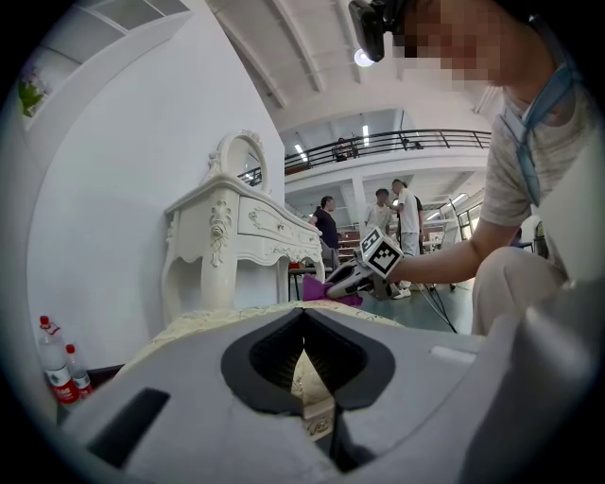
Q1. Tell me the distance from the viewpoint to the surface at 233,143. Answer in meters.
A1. ~0.86 m.

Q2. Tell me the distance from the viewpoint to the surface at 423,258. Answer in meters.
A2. ~0.27 m.

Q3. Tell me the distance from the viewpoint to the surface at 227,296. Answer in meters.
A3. ~0.31 m.

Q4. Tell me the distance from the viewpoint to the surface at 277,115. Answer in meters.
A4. ~3.88 m.

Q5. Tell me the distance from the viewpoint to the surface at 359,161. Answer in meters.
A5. ~2.98 m.

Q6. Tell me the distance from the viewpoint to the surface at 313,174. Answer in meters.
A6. ~3.41 m.

